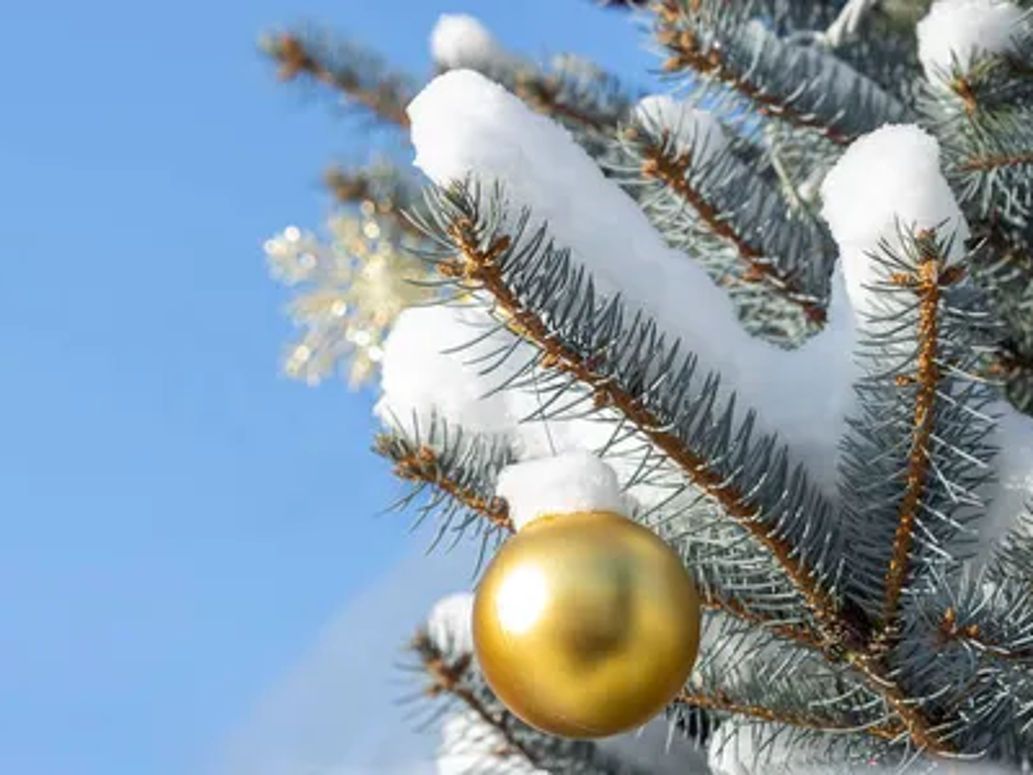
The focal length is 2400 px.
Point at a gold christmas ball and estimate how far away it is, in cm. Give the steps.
Position in the image: (587, 623)
Endpoints: (572, 737), (600, 512)
Size in the image = √((600 - 572)² + (737 - 512)²) = 227 px
Real size ≈ 6.0 cm
Distance from the camera = focal length × real size / size in the image = 2400 × 6.0 / 227 = 63.4 cm
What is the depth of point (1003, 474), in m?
0.714
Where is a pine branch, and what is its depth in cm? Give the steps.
Position in the image: (683, 455)
Endpoints: (445, 218), (951, 750)
Size in the image = √((951 - 445)² + (750 - 218)²) = 734 px
Real size ≈ 19.9 cm
Distance from the camera = focal length × real size / size in the image = 2400 × 19.9 / 734 = 65.1 cm
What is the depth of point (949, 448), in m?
0.669
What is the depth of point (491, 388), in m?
0.750
